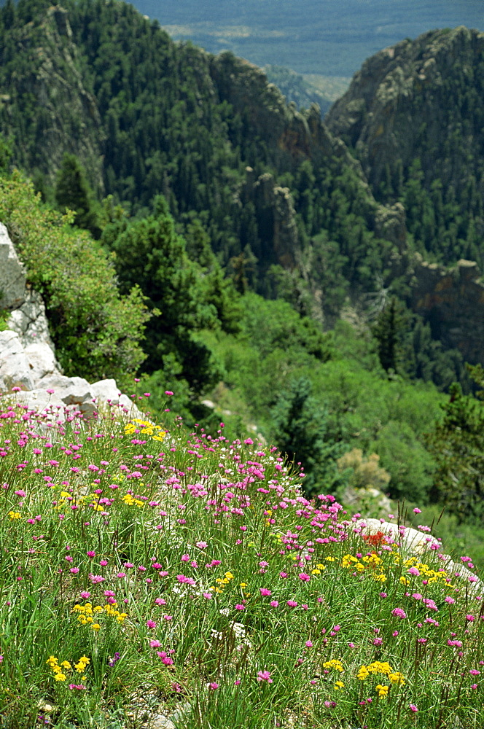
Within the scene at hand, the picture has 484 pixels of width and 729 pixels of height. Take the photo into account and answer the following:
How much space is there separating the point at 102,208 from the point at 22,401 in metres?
68.6

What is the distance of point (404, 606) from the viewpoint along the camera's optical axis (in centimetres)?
439

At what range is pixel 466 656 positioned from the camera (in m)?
4.13

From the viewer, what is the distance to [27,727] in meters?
2.98

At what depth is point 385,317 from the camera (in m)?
77.2

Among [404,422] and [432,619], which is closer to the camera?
[432,619]

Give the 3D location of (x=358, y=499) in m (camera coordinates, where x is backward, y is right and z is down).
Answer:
(-22.48, 4.67, 5.40)

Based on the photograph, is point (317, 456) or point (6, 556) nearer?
point (6, 556)

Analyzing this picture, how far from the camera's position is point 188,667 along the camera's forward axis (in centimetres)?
355

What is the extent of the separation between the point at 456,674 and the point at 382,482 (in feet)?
94.9

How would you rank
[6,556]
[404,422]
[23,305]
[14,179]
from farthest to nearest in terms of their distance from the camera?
[404,422], [14,179], [23,305], [6,556]

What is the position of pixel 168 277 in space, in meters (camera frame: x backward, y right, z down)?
(-22.20, -2.89, -3.43)

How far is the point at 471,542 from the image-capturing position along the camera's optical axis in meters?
23.9

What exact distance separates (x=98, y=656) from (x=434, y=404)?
46.6 meters

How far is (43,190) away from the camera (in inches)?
2655

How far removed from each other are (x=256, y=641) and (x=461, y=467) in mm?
19565

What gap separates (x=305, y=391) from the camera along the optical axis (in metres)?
20.0

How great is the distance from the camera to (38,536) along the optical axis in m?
4.08

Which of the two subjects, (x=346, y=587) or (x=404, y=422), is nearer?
(x=346, y=587)

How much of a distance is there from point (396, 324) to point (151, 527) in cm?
7604

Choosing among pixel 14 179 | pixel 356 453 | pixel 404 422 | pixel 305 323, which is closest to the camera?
pixel 14 179

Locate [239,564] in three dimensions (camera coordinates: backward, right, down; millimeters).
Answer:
(-4316, -20, 1534)

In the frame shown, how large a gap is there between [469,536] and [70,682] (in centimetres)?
2634
